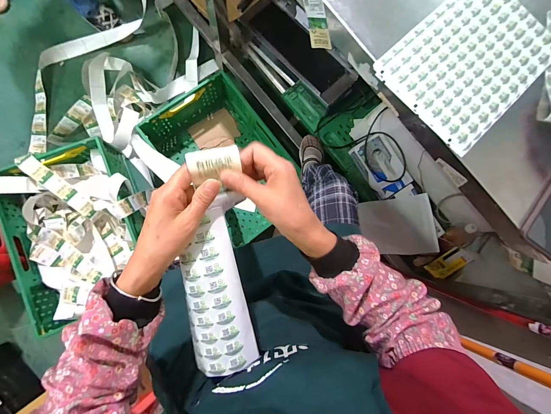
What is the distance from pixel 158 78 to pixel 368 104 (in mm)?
949

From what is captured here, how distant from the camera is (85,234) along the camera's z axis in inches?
39.45

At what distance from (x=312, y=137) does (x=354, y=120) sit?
0.188 metres

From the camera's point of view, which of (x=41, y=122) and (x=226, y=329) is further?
(x=41, y=122)

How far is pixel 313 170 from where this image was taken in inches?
30.70

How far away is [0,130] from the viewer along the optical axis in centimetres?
110.9

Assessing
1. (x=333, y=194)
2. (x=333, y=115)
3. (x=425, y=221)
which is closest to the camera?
(x=333, y=194)

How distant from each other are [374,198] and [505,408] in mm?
815

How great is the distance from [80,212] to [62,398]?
35.62 inches

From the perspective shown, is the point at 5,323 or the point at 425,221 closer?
the point at 425,221

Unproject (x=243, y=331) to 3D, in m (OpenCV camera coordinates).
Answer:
(-0.039, 0.155, 0.336)

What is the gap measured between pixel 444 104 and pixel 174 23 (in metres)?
1.282

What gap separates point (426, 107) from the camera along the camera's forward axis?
17.82 inches

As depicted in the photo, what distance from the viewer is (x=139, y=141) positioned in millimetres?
1016

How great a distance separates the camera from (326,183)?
599 mm

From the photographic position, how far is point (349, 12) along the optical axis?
0.471 metres

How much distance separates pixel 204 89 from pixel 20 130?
2.711ft

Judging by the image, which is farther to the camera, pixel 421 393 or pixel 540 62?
pixel 540 62

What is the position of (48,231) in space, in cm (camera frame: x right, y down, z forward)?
(-81.1, 8.7, 96.7)

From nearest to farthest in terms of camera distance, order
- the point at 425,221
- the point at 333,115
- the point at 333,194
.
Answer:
the point at 333,194 → the point at 425,221 → the point at 333,115

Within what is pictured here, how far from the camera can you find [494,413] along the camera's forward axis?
0.760ft

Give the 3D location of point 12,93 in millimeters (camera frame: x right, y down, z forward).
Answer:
(-1116, -480, 1150)

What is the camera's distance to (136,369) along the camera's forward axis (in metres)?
0.306
